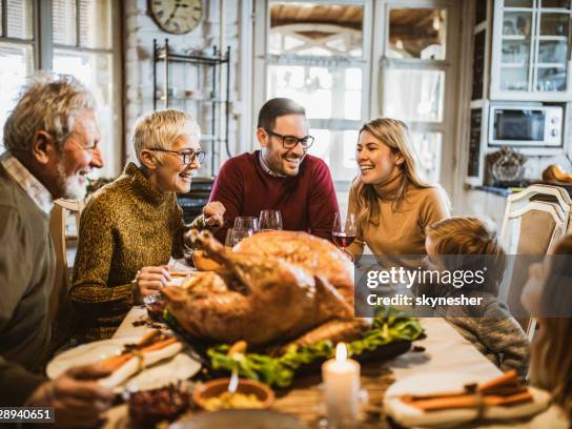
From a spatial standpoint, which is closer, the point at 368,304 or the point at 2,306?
the point at 2,306

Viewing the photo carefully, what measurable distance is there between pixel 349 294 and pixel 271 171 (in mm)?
1649

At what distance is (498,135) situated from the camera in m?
4.67

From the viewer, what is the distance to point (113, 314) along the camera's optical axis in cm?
178

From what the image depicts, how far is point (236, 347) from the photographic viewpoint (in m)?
1.09

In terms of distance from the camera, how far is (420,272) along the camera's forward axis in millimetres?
2129

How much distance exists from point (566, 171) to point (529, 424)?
4.46 meters

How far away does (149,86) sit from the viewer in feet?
15.0

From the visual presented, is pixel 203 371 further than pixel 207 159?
No

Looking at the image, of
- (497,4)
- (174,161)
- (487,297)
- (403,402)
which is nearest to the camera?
(403,402)

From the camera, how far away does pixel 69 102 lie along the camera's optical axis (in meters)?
1.36

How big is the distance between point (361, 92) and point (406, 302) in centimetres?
360

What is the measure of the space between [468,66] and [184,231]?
11.8ft

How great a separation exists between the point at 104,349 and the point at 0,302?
23cm

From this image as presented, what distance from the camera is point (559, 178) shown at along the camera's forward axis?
4269 millimetres

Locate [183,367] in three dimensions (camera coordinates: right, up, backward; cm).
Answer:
(-21, -31, -113)

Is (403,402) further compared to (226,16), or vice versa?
(226,16)

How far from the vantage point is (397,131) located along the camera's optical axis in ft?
8.18

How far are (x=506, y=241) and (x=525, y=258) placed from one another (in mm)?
259

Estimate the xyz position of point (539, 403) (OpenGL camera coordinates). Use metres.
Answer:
(0.44, -0.33, -0.95)

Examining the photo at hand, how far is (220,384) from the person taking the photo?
994 millimetres

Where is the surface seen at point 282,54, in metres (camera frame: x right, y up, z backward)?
(-0.03, 1.40, -4.86)

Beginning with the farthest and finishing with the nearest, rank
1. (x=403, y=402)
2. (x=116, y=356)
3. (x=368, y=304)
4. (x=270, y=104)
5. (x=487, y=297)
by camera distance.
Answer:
1. (x=270, y=104)
2. (x=487, y=297)
3. (x=368, y=304)
4. (x=116, y=356)
5. (x=403, y=402)
